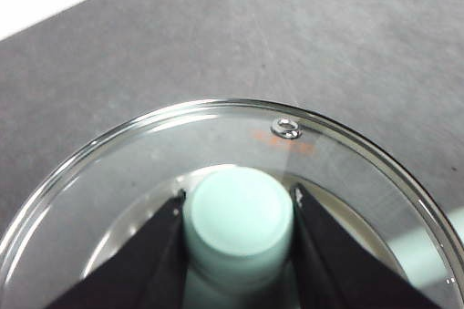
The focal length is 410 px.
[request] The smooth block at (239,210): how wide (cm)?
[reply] 2.7 centimeters
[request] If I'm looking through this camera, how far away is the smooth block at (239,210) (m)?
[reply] 0.102 meters
